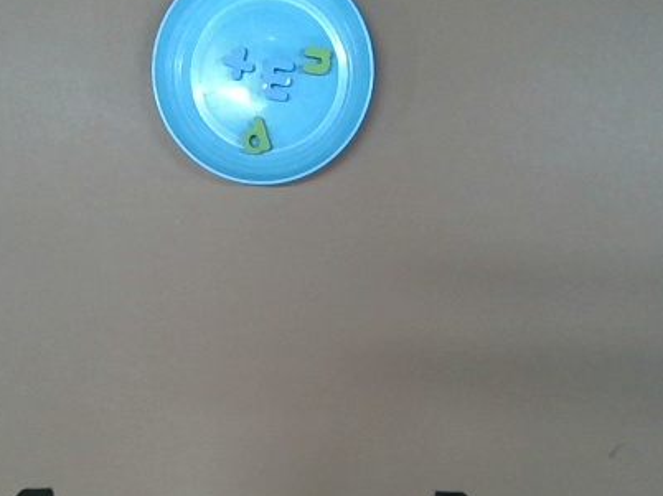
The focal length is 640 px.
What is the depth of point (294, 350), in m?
0.641
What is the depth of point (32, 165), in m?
0.617
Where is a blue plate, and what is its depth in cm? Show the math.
Pixel: (263, 48)
Edges: (152, 70), (373, 70)
Size in pixels = 373 - 152 = 221 px
True size ≈ 19.9 cm
Distance from the camera = focal length × true size / size in pixels = 640 × 19.9 / 221 = 57.6 cm
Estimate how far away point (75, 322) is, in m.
0.644
